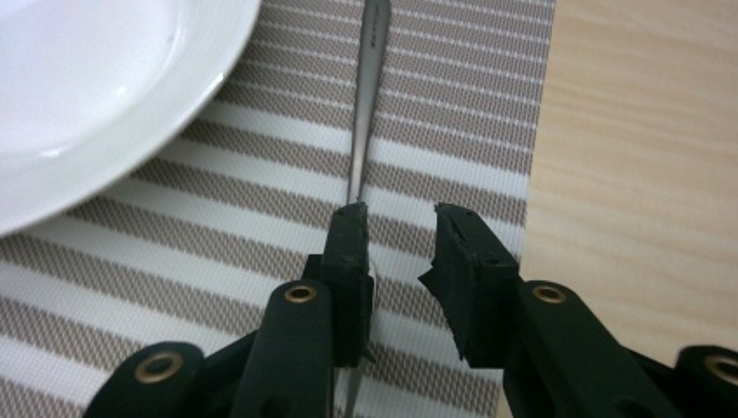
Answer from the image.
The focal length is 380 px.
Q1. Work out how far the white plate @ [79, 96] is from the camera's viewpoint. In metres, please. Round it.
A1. About 0.16m from the camera.

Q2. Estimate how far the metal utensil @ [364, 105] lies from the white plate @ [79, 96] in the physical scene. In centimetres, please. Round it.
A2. Looks like 12cm.

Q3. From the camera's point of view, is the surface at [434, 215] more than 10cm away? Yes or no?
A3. yes

